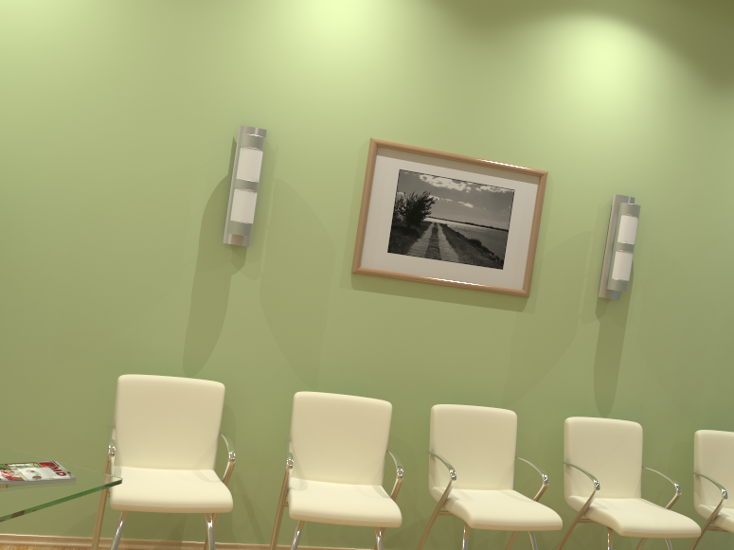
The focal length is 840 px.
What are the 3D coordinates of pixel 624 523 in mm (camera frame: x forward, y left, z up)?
(3934, -1229, -1189)

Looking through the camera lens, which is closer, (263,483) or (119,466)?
(119,466)

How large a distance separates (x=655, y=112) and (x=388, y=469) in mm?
2476

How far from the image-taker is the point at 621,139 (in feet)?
15.2

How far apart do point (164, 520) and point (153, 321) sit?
3.23 feet

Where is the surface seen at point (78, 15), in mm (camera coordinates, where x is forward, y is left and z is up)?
(3960, 1327, 1194)

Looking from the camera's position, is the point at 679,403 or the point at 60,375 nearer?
the point at 60,375

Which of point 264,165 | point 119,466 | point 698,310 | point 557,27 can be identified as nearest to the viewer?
point 119,466

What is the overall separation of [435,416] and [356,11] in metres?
2.08

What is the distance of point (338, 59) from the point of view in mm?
4245

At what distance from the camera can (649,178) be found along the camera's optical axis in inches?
184

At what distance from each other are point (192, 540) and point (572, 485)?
1.97 meters

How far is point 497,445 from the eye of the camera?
14.3ft

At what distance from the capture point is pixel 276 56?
4.17 meters

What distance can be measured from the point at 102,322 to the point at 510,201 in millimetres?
2161

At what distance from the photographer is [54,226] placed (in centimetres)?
399

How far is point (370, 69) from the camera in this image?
4.28 metres

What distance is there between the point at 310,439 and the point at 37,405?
1281 millimetres

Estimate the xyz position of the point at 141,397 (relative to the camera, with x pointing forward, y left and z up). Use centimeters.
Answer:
(393, 104, -56)

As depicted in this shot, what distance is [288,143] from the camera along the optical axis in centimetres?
421

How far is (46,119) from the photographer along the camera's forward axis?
395cm

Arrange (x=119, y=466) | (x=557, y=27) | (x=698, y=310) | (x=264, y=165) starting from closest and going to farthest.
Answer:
(x=119, y=466) < (x=264, y=165) < (x=557, y=27) < (x=698, y=310)

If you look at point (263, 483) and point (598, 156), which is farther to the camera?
point (598, 156)
